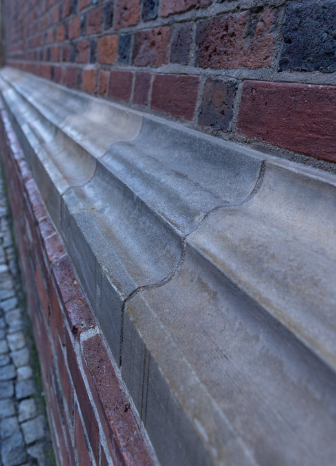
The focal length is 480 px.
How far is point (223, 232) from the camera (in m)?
0.425
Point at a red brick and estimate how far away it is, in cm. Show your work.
Position in the image: (83, 397)
Opposite edges: (65, 332), (97, 458)
Span in the image = sqrt((97 - 65)^2 + (458 - 332)^2) = 130 px
True span: about 14.0 cm
Depth = focal length * true span / span in the image = 480 * 14.0 / 130 = 51.7 cm
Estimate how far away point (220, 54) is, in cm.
53.8
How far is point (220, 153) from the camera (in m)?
0.524
